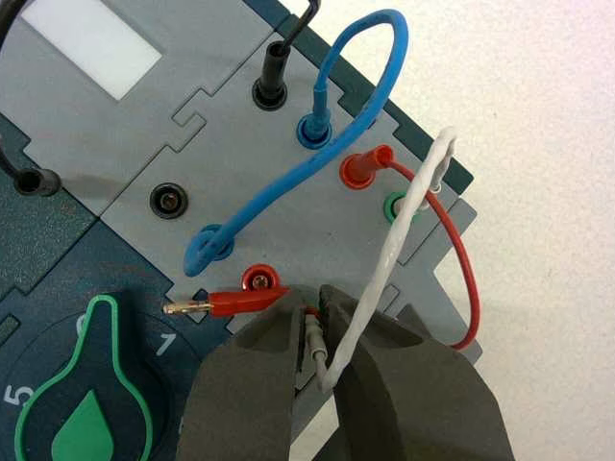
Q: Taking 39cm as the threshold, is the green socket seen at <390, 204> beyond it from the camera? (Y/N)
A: N.
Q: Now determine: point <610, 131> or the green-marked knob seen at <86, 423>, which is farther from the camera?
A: Point <610, 131>.
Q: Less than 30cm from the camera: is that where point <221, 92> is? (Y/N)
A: Y.
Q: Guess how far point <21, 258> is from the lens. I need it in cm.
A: 14.2cm.
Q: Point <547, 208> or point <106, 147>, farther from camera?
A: Point <547, 208>.
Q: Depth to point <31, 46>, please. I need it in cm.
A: 14.6cm.
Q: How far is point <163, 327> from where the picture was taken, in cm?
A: 14.8cm.
